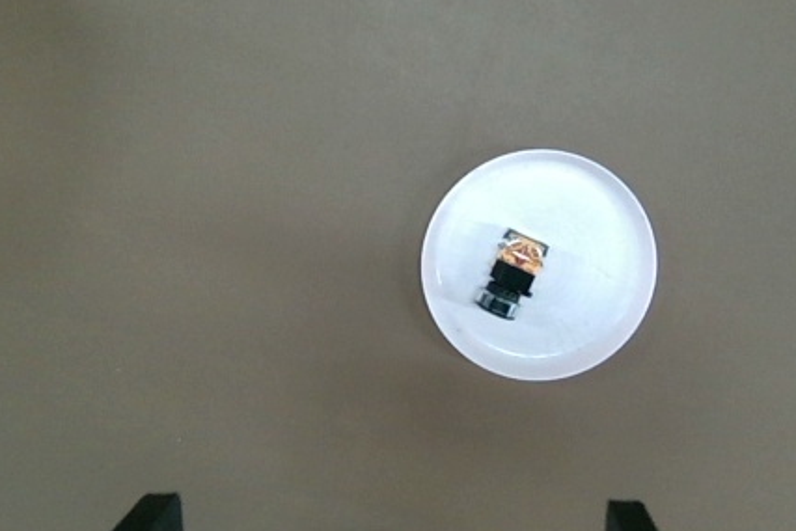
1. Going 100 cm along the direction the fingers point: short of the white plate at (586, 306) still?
No
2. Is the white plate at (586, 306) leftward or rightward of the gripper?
Right
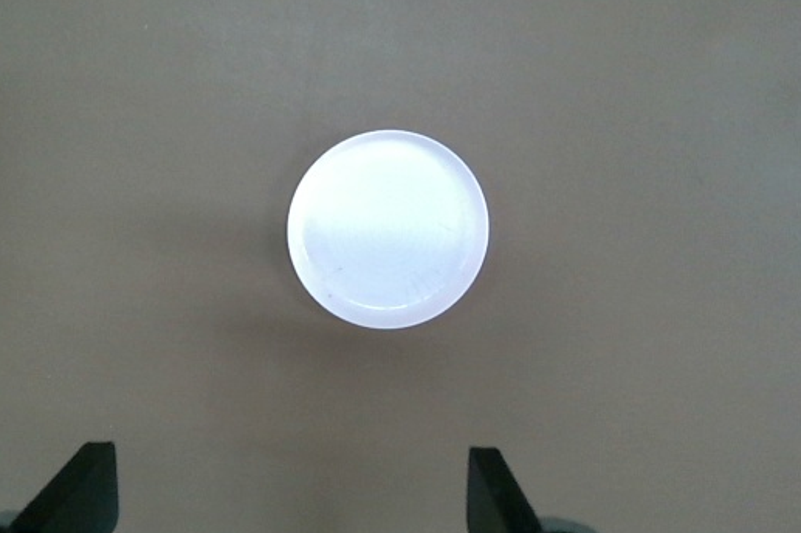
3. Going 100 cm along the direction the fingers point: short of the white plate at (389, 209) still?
No
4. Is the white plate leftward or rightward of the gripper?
Right
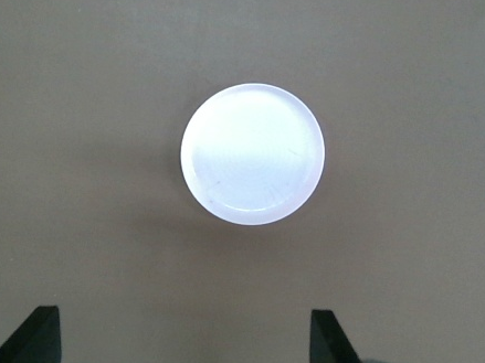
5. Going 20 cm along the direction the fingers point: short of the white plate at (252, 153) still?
Yes
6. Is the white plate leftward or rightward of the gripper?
Right
